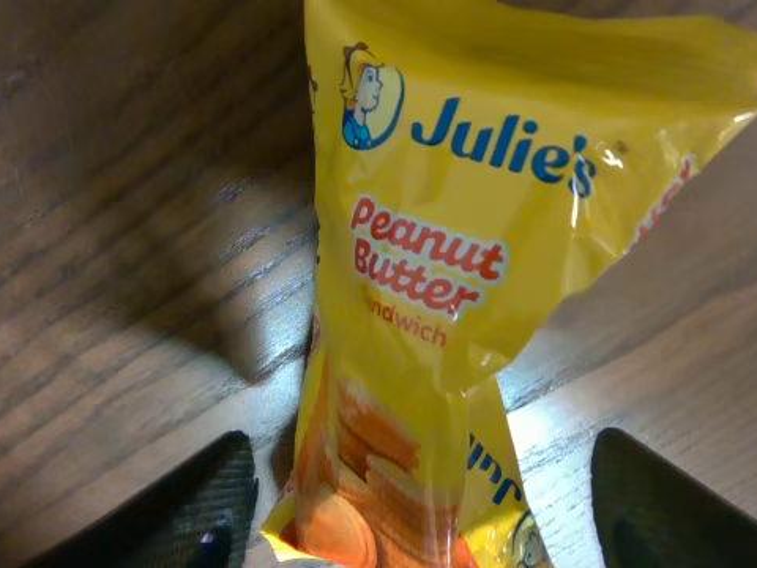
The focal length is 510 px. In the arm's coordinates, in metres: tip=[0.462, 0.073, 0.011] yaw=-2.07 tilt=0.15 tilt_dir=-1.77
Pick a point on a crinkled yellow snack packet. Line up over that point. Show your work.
Crinkled yellow snack packet: pixel (521, 125)
Spot straight below the gripper: (415, 470)
Error right in the image ≈ 0.009 m
Error up in the image ≈ 0.062 m
Image right, in the arm's axes = (cos(yaw), sin(yaw)) = (cos(-2.07), sin(-2.07)) = (-0.479, -0.878)
Image up, in the arm's axes = (-sin(yaw), cos(yaw)) = (0.878, -0.479)
Move = error right × image right + error up × image up = 0.009 × (-0.479, -0.878) + 0.062 × (0.878, -0.479) = (0.050, -0.038) m
New position = tip + move = (0.462, 0.073) + (0.050, -0.038) = (0.512, 0.035) m
Length of the move = √(0.050² + (-0.038)²) = 0.063 m
Lined up before the move (within 0.02 m)? 0.063 ≥ 0.02, so no
